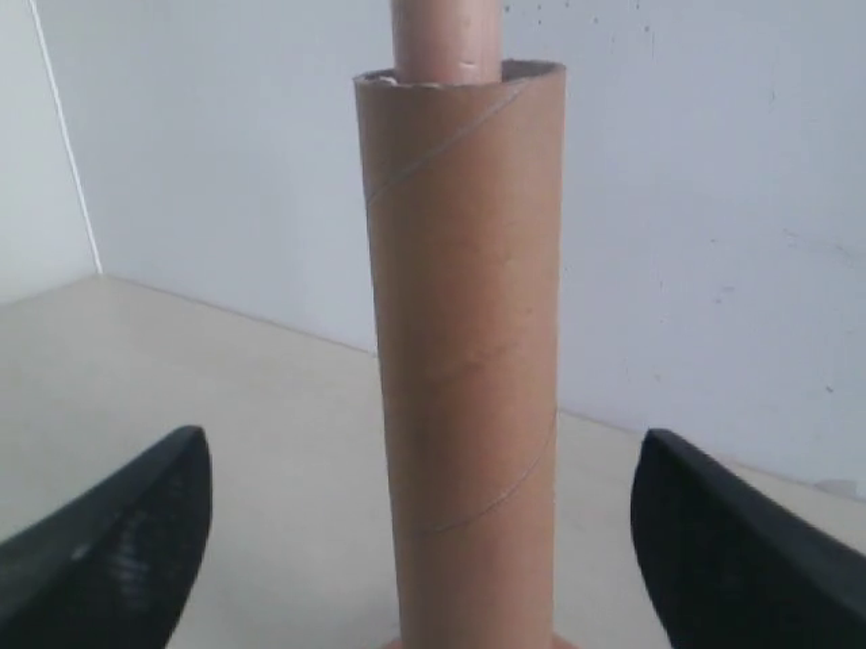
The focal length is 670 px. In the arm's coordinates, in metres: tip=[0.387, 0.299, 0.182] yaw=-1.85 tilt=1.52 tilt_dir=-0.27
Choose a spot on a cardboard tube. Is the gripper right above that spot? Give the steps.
Cardboard tube: at (462, 158)
Going straight down, the gripper lands: below the image
Error right in the image ≈ 0.011 m
Error up in the image ≈ 0.047 m
Image right, in the arm's axes = (cos(yaw), sin(yaw)) = (cos(-1.85), sin(-1.85)) = (-0.276, -0.961)
Image up, in the arm's axes = (-sin(yaw), cos(yaw)) = (0.961, -0.276)
Move = error right * image right + error up * image up = 0.011 * (-0.276, -0.961) + 0.047 * (0.961, -0.276) = (0.042, -0.024) m
Goal = tip + move = (0.387, 0.299) + (0.042, -0.024) = (0.429, 0.275) m
Length of the move = sqrt(0.042^2 + (-0.024)^2) = 0.048 m
Lined up (within 0.02 m)? 0.048 >= 0.02, so no
